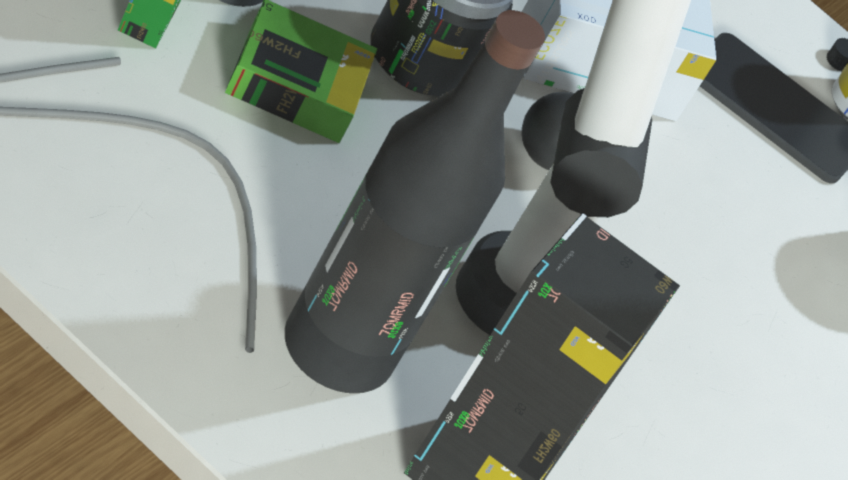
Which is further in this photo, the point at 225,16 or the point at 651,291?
the point at 225,16

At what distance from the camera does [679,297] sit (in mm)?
1914

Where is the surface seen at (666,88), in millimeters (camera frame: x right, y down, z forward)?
(176, -110, 2006)

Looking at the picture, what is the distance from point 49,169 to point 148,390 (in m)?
0.177

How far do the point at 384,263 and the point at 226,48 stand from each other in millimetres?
310

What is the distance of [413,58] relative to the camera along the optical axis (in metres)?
1.921

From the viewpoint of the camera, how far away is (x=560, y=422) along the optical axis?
1629 mm

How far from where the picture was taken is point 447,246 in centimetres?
164.6

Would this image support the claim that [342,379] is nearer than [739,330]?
Yes

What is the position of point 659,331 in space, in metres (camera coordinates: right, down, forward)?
(0.161, 0.063, 1.886)

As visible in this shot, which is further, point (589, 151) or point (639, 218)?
point (639, 218)

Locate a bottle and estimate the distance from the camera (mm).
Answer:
(411, 221), 1628 mm

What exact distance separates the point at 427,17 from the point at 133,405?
37.5cm

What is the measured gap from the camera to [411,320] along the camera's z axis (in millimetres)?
1701

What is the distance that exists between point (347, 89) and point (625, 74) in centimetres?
27.9

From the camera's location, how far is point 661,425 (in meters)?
1.830

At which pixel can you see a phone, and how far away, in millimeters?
(778, 108), 2073 millimeters

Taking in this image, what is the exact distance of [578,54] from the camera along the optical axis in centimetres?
198.0

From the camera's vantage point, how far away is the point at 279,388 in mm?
1728
